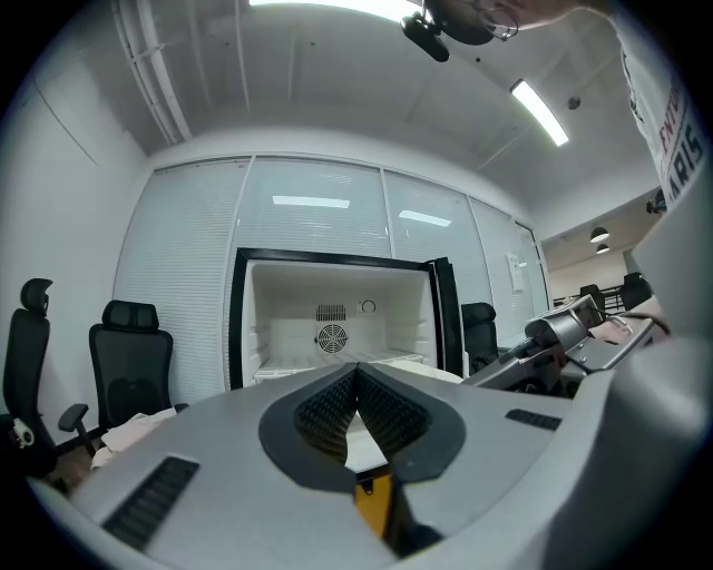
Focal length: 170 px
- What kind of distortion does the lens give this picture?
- Wide fisheye distortion with dark corners
- What's the distance to pixel (256, 261) from the camera position, in inches?
- 9.6 inches from the camera.
- For this image, determine the depth of the fan near (330, 336). Report lengths in inches.
- Around 17.4 inches.
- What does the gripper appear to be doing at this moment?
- Facing an open, fridge-like compartment with empty jaws
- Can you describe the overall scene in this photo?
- A gripper with dark textured fingers points toward an open, white-lined compartment that looks like a small fridge, in an office-like room. Behind it are glass partitions with blinds, and black office chairs stand to the left. Part of a person in a white printed shirt and another grey device are visible on the right.
